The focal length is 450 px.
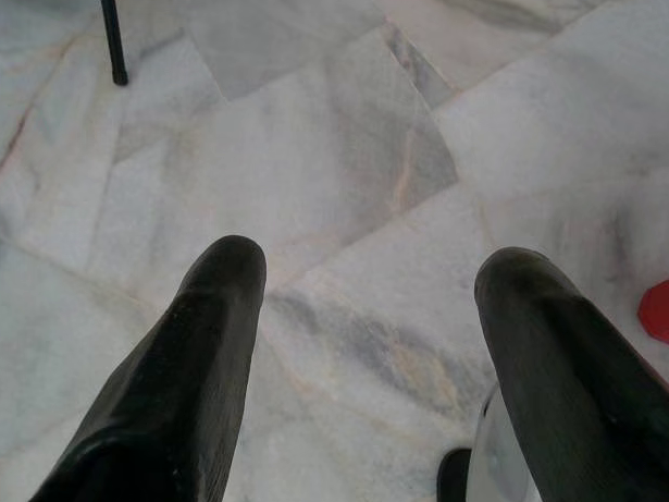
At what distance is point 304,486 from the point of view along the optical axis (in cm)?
52.5

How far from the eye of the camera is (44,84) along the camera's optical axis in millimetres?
801

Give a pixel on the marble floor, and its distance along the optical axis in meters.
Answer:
[349,157], 0.675 meters

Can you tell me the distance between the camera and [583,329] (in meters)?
0.067

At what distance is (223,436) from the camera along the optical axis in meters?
0.068

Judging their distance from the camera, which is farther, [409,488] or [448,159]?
[448,159]

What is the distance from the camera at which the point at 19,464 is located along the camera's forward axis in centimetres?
56.7

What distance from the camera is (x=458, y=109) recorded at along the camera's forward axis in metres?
0.687

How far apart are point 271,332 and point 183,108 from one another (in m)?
0.416

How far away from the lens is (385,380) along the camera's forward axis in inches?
21.95

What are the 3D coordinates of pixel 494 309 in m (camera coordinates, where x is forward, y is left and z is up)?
(0.093, -0.034, -0.013)

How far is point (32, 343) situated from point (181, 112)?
41.6cm

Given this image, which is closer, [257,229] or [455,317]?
[455,317]

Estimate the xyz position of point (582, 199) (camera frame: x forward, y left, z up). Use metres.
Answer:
(0.618, -0.351, 0.072)

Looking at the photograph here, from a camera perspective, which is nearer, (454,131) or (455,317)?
(455,317)

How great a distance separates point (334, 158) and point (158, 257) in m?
0.300

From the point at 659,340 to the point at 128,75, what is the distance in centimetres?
91.4

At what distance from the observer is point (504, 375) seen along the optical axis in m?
0.087
